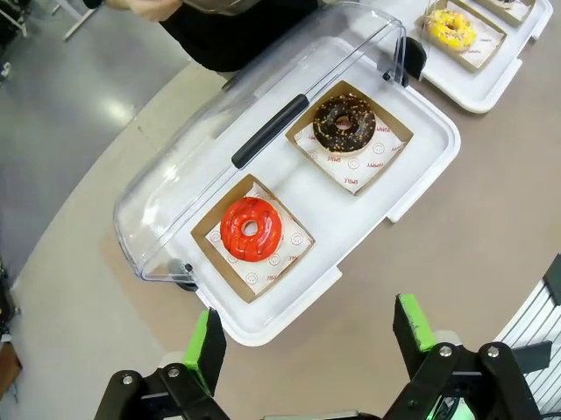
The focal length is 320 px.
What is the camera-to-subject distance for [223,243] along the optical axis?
45.5 centimetres

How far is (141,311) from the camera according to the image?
50.2 centimetres

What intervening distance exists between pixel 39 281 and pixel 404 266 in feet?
7.349

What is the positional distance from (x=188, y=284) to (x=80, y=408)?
1887 mm

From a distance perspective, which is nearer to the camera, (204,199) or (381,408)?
(381,408)

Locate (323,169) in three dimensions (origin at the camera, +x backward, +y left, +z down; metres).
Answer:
(-0.466, -0.066, -0.066)

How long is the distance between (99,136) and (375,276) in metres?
1.925

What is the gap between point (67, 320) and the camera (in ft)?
5.163

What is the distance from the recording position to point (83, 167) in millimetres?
1738

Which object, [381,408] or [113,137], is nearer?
[381,408]

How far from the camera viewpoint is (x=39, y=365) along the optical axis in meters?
1.591

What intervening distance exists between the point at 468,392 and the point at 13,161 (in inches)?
120.45

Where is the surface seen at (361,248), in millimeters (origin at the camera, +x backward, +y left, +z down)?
(-440, -117, 50)

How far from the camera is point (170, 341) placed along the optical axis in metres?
0.482

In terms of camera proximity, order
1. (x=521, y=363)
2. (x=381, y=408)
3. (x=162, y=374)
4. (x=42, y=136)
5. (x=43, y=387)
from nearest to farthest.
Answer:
(x=162, y=374)
(x=381, y=408)
(x=521, y=363)
(x=43, y=387)
(x=42, y=136)

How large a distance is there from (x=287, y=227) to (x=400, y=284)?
7.20 inches

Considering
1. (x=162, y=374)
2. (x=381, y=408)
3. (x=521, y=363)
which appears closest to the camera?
(x=162, y=374)

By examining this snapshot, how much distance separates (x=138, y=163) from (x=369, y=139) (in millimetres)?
1502

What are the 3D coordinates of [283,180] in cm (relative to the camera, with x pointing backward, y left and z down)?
(-48.0, -0.6, -5.0)

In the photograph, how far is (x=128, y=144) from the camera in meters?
1.670

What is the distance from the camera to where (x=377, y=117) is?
455mm

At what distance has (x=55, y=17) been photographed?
230.1 cm
